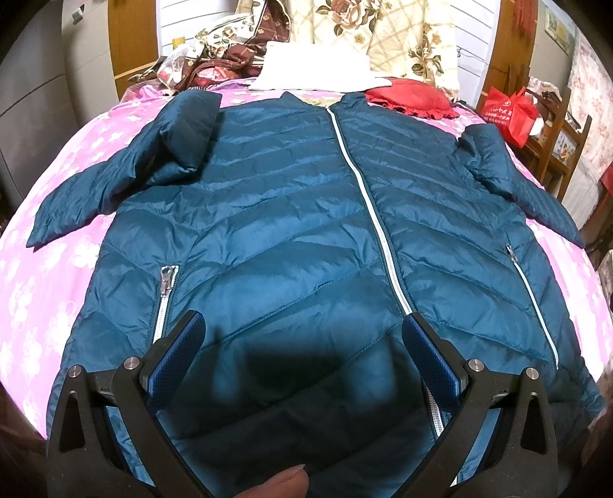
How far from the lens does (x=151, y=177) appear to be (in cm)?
21.8

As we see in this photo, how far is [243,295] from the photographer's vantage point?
0.152 m

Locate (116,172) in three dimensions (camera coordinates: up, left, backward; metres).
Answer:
(0.095, 0.224, -0.206)

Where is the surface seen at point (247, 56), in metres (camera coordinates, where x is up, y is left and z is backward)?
(0.737, 0.212, -0.647)

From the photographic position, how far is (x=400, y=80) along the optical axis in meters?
0.606

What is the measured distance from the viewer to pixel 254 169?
0.840 ft

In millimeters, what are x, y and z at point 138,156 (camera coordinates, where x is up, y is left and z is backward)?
(103, 178, -194)

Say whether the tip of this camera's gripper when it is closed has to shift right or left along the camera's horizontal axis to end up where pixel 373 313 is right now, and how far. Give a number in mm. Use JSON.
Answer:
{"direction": "right", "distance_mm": 46}

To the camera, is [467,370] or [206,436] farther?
[206,436]

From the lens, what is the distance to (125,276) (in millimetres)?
156

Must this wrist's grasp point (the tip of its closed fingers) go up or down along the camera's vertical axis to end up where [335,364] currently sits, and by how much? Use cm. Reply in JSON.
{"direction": "down", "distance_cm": 3.1}

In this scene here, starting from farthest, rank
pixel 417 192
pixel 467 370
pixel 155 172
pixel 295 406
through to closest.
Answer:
pixel 417 192 > pixel 155 172 > pixel 295 406 > pixel 467 370

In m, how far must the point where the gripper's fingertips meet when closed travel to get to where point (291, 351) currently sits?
0.025

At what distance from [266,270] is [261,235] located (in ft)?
0.110

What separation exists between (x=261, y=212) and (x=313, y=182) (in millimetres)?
70

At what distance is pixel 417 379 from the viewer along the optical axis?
116mm

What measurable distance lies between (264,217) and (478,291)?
194 mm

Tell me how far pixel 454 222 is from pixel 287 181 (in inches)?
7.16

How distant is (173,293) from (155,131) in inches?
6.60

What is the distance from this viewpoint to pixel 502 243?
21.0cm

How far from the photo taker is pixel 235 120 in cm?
34.3

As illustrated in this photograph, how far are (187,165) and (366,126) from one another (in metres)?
0.303

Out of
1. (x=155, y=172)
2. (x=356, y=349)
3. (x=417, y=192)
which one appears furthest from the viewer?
(x=417, y=192)

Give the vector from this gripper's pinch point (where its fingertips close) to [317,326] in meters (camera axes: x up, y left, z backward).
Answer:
(-0.012, -0.009, -0.011)

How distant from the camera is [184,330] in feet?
0.286

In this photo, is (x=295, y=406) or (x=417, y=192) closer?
(x=295, y=406)

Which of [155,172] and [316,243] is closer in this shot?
[316,243]
